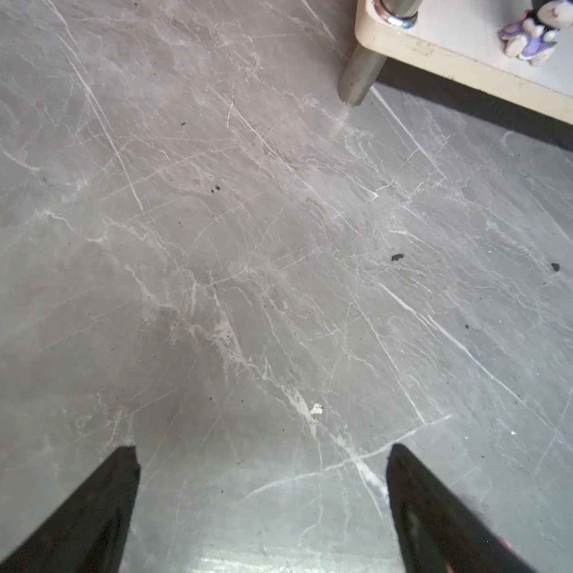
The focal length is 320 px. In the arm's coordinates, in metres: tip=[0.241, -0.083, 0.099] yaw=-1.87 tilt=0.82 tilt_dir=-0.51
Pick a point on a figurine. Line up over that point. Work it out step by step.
Figurine: pixel (529, 34)
Where the gripper would land: (223, 435)
Error right in the picture ≈ 0.180 m
Error up in the picture ≈ 0.223 m
Picture right, in the arm's axes = (cos(yaw), sin(yaw)) = (cos(-1.87), sin(-1.87)) = (-0.295, -0.956)
Picture up, in the arm's axes = (-sin(yaw), cos(yaw)) = (0.956, -0.295)
Move = error right × picture right + error up × picture up = 0.180 × (-0.295, -0.956) + 0.223 × (0.956, -0.295) = (0.160, -0.238) m
Goal = tip + move = (0.241, -0.083) + (0.160, -0.238) = (0.401, -0.321) m
Length of the move = √(0.160² + (-0.238)²) = 0.287 m
Lined up already (within 0.02 m)? 0.287 ≥ 0.02, so no
